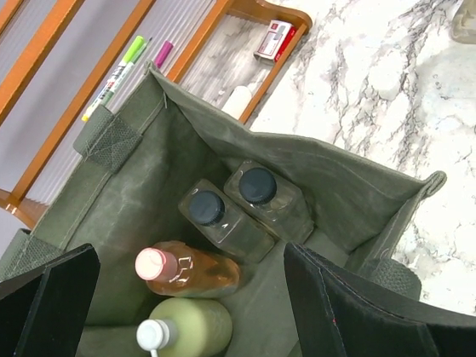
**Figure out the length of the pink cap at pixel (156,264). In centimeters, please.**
4 centimeters

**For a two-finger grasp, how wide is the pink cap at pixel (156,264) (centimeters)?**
3 centimeters

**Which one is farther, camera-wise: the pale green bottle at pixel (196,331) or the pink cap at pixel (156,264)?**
the pale green bottle

